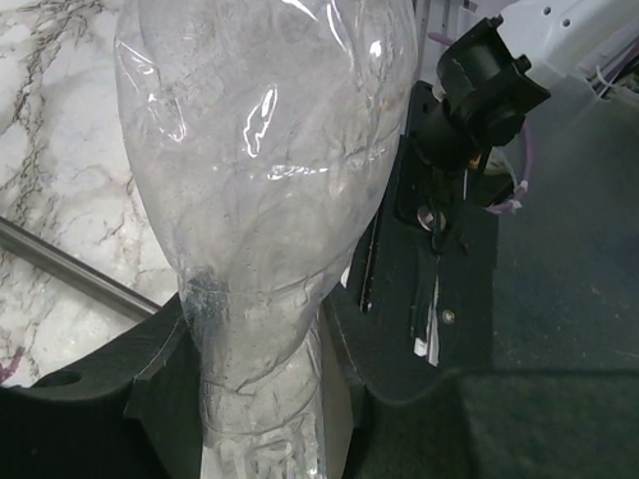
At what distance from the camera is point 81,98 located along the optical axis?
1.364ft

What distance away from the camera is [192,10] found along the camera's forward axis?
9.9cm

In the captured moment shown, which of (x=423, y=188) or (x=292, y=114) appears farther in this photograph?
(x=423, y=188)

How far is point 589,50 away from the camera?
1.263 ft

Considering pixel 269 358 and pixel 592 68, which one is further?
pixel 592 68

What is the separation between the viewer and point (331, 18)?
4.08 inches

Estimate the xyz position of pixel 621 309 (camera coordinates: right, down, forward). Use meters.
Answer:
(0.315, 0.073, 0.541)

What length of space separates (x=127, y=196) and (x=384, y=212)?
0.762 ft

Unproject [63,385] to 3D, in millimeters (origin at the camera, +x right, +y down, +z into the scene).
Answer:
(-36, 20, 68)

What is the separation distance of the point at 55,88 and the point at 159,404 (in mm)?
414

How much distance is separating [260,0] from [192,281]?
0.209 ft

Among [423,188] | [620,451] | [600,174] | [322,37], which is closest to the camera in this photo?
[620,451]

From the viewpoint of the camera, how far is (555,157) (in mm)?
620

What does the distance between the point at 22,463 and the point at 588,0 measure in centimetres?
42.9

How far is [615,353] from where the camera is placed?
51.0cm

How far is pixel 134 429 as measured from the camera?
0.235 ft

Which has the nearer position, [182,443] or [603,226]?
[182,443]

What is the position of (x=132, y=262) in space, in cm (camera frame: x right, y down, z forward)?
(-14.1, 1.7, 37.0)

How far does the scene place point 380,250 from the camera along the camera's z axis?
459 mm

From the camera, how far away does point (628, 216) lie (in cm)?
61.8

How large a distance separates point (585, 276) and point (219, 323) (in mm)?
523

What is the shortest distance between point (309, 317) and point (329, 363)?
2.1cm

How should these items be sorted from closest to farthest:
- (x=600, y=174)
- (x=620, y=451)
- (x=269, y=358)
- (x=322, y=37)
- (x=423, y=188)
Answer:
(x=620, y=451), (x=322, y=37), (x=269, y=358), (x=423, y=188), (x=600, y=174)
